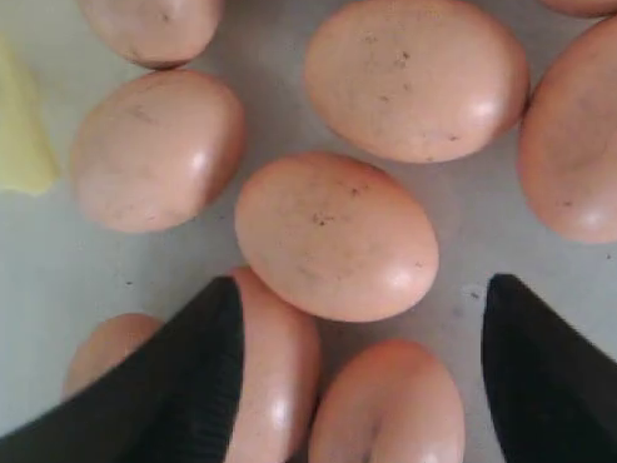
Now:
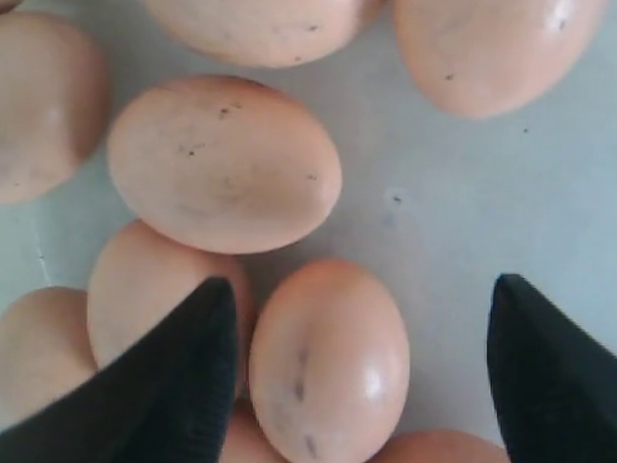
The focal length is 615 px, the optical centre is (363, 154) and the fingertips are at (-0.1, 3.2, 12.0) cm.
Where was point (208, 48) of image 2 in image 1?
[357, 136]
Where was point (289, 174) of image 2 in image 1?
[401, 258]
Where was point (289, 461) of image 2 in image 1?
out of view
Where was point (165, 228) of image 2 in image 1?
[275, 283]
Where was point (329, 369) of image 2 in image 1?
[395, 447]
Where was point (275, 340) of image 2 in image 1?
[349, 409]
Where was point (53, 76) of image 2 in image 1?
[208, 131]
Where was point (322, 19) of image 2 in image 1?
[462, 132]
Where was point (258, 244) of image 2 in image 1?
[354, 315]
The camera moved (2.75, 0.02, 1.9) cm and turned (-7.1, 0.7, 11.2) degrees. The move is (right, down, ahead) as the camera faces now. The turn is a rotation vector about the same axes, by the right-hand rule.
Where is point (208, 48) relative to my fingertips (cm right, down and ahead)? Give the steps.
Match in image 1: (357, 136)
Lens distortion: small
With the camera's turn undone = (357, 136) rotated by (7.1, -0.7, -11.2) degrees = (339, 62)
Parallax in x = 339 - 208 = 131 px
Pixels from centre = 339 - 363 = -24 px
Depth = (focal length * move right - pixels from centre * move ahead) / parallax = (615 * 2.75 - (-24) * 1.9) / 131 = (1691.25 - (-45.6)) / 131 = 1736.85 / 131 = 13.3 cm
Right of the camera = (x - centre x) * depth / focal length = (208 - 363) * 13.3 / 615 = -3.4 cm
Down from the camera = (y - centre y) * depth / focal length = (48 - 154) * 13.3 / 615 = -2.3 cm
Offset = (right, down, depth) - fingertips = (-3.4, -2.3, 13.3) - (-0.1, 3.2, 12.0) = (-3.3, -5.5, 1.3) cm
Between the fingers? no
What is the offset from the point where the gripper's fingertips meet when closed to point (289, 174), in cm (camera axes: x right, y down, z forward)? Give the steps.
Match in image 1: (401, 258)
Lens distortion: small
With the camera's turn undone = (401, 258) rotated by (7.1, -0.7, -11.2) degrees = (405, 173)
Parallax in x = 405 - 289 = 116 px
Pixels from centre = 405 - 363 = 42 px
Depth = (focal length * move right - pixels from centre * move ahead) / parallax = (615 * 2.75 - 42 * 1.9) / 116 = (1691.25 - 79.8) / 116 = 1611.45 / 116 = 13.9 cm
Right of the camera = (x - centre x) * depth / focal length = (289 - 363) * 13.9 / 615 = -1.7 cm
Down from the camera = (y - centre y) * depth / focal length = (174 - 154) * 13.9 / 615 = 0.5 cm
Offset = (right, down, depth) - fingertips = (-1.7, 0.5, 13.9) - (-0.1, 3.2, 12.0) = (-1.6, -2.7, 1.9) cm
Between the fingers? no
